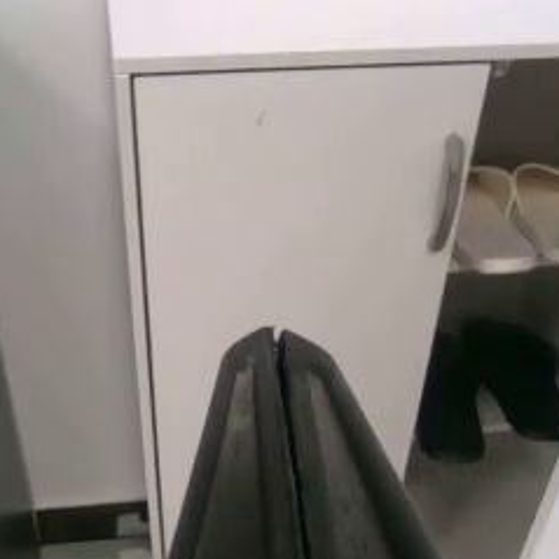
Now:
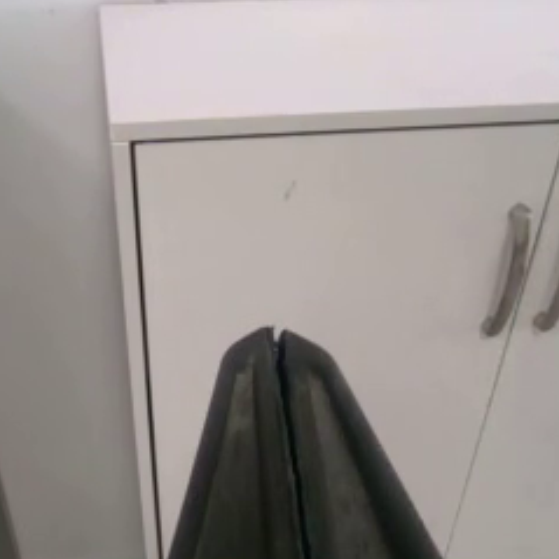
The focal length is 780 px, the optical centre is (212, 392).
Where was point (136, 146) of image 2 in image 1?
[135, 78]
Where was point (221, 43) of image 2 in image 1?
[209, 5]
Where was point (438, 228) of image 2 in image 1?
[387, 154]
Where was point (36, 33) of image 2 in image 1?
[51, 2]
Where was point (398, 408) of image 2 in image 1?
[361, 319]
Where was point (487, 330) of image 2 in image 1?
[433, 246]
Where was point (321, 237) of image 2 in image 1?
[289, 160]
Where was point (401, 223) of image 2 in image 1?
[355, 149]
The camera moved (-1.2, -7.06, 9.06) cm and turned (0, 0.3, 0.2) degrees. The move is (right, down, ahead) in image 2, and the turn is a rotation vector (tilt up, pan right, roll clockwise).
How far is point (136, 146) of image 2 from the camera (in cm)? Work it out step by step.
Same point in image 1: (135, 78)
Lens distortion: small
Corrected for the turn = (135, 78) rotated by (0, -0.3, -0.2) degrees = (130, 78)
Parallax in y = 78 - 146 = -68 px
Pixels from centre = 78 - 392 = -314 px
Depth = (focal length * move down - pixels from centre * move ahead) / parallax = (780 * (-7.06) - (-314) * 9.06) / (-68) = (-5506.8 - (-2844.84)) / (-68) = -2661.96 / (-68) = 39.1 cm
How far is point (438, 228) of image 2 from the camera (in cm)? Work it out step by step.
Same point in image 1: (387, 154)
Lens distortion: small
Corrected for the turn = (387, 154) rotated by (0, -0.3, -0.2) degrees = (382, 154)
Parallax in y = 154 - 228 = -74 px
Pixels from centre = 154 - 392 = -238 px
Depth = (focal length * move down - pixels from centre * move ahead) / parallax = (780 * (-7.06) - (-238) * 9.06) / (-74) = (-5506.8 - (-2156.28)) / (-74) = -3350.52 / (-74) = 45.3 cm
